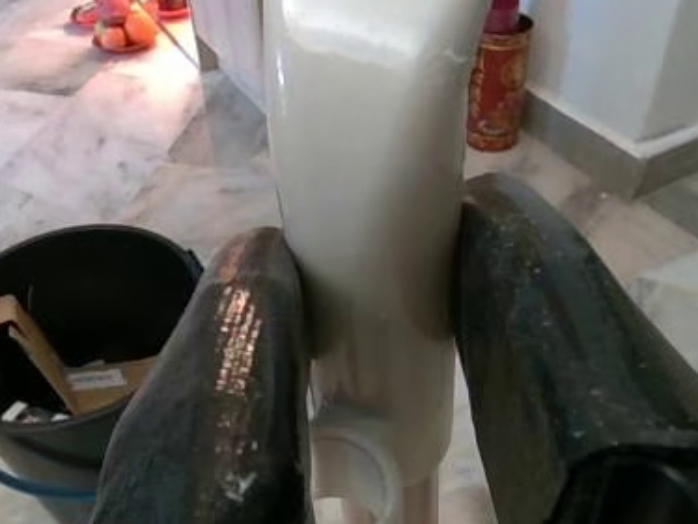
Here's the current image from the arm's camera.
What distance separates the white handle from the camera? Not visible? Then just say "unknown".

7.9 centimeters

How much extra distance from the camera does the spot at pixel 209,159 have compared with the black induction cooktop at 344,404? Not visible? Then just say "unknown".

unknown

